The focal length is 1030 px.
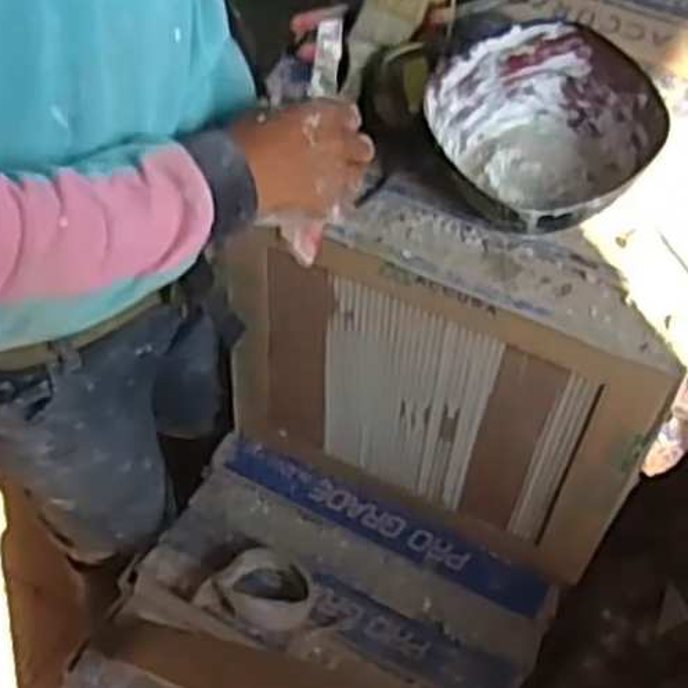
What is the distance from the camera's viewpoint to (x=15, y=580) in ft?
5.22

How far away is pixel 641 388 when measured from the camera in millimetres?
776

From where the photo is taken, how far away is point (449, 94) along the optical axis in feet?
2.63

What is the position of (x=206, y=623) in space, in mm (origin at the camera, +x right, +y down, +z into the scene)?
(-144, 297, 1088)

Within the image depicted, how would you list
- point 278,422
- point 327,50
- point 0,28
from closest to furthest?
point 0,28, point 327,50, point 278,422

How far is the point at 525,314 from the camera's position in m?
0.78

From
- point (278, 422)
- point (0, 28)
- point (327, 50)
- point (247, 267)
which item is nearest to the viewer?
point (0, 28)

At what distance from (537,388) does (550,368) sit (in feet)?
0.10

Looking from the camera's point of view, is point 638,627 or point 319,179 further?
point 638,627

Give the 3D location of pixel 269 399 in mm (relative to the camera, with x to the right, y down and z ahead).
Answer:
(-77, 59, 1073)

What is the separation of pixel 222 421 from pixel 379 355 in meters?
0.34

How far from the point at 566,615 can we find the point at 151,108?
1044 mm

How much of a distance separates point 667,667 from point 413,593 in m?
0.52

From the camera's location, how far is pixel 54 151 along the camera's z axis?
61.1 cm

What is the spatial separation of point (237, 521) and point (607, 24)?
25.26 inches

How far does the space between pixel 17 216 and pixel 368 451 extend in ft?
1.96

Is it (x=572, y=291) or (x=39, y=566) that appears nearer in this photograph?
(x=572, y=291)

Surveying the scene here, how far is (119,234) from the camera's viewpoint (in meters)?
0.59

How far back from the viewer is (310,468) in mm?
1178

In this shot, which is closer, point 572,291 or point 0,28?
point 0,28

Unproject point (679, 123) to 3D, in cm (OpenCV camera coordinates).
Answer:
(28.5, -18.6, 86.3)

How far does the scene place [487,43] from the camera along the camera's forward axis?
805 millimetres

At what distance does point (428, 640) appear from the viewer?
106.9cm
